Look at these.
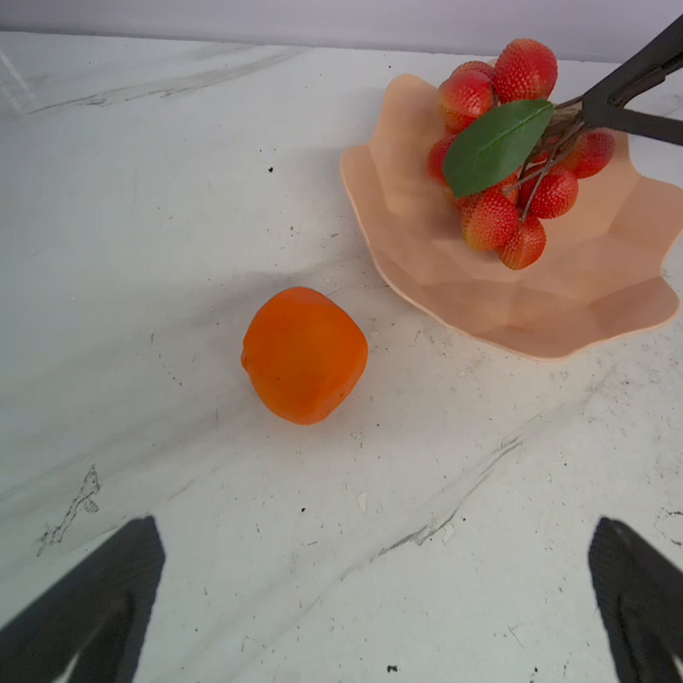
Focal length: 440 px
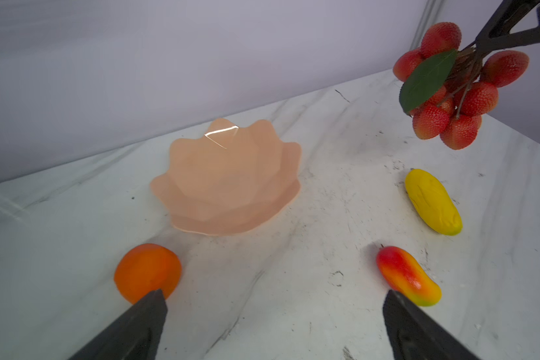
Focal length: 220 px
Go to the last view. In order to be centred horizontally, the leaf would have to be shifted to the left.
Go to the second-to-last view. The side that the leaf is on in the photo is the right.
